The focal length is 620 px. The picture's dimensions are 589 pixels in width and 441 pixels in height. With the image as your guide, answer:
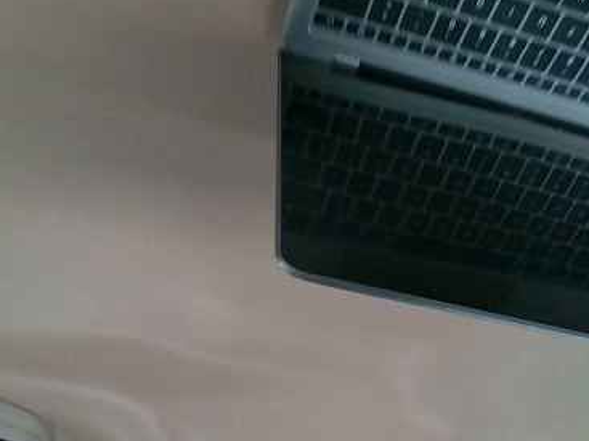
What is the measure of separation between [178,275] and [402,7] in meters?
0.252

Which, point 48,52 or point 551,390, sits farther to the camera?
point 551,390

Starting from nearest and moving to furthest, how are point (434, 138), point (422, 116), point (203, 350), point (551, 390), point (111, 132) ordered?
point (434, 138), point (422, 116), point (111, 132), point (203, 350), point (551, 390)

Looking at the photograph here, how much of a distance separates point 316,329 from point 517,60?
26.0 centimetres

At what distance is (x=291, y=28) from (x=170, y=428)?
419 mm

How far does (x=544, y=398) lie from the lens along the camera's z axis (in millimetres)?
584

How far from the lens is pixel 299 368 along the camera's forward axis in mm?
552

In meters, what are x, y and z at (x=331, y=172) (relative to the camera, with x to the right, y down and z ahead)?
(0.015, -0.020, 0.268)

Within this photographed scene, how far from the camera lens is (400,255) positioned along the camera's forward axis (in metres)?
0.229

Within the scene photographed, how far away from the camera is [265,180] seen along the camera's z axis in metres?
0.433

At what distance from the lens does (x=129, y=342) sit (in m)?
0.529

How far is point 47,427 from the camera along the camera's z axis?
60.6 centimetres

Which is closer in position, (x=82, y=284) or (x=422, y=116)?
(x=422, y=116)

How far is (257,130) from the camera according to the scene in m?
0.410

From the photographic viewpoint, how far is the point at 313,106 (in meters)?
0.325

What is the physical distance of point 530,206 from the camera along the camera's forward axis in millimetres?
301

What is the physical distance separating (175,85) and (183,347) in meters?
0.243

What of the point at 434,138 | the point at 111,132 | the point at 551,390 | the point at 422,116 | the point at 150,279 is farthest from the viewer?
the point at 551,390

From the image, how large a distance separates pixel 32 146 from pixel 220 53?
0.143 m

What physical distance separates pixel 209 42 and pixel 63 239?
0.191 m

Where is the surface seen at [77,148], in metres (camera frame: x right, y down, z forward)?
(-0.144, -0.048, 0.415)

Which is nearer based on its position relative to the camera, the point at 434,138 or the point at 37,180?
the point at 434,138

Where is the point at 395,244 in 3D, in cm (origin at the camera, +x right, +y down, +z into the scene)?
(3.8, 0.9, 23.4)
